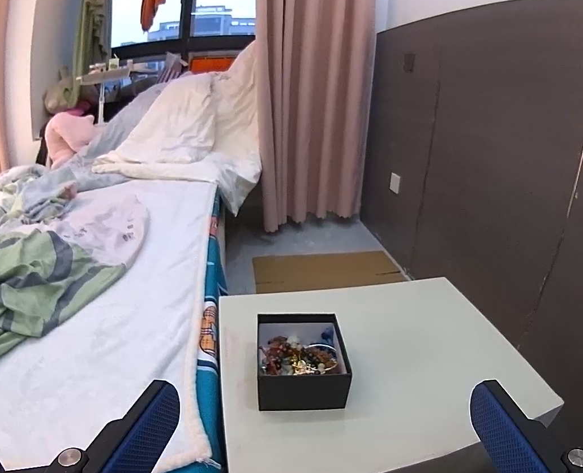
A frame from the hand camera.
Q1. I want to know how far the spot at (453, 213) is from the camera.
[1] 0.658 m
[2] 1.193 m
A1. [2] 1.193 m

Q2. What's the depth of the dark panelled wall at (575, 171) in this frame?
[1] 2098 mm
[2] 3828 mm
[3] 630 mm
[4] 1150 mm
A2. [3] 630 mm

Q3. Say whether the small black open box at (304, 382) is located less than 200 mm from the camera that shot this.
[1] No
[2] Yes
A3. [1] No

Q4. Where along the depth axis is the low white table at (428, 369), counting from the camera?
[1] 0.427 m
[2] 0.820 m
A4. [1] 0.427 m

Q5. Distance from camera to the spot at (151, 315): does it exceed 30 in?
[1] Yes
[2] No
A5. [2] No

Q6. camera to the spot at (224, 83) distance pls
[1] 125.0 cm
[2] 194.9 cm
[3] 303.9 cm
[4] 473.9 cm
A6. [2] 194.9 cm

